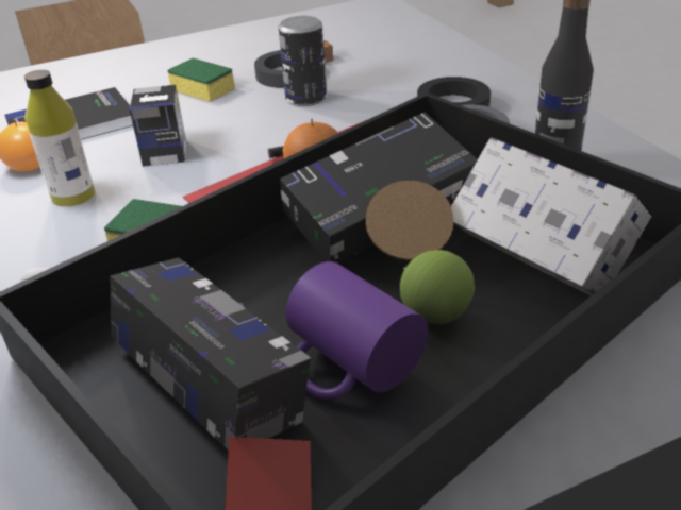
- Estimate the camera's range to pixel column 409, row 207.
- 819mm
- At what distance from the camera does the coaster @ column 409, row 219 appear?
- 813mm
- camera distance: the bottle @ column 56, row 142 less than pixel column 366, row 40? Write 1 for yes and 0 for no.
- 1
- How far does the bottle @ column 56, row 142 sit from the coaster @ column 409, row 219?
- 445mm
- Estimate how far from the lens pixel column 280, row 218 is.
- 927mm
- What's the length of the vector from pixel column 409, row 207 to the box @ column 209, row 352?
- 293mm
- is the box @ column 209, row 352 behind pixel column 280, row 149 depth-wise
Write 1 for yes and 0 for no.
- 0
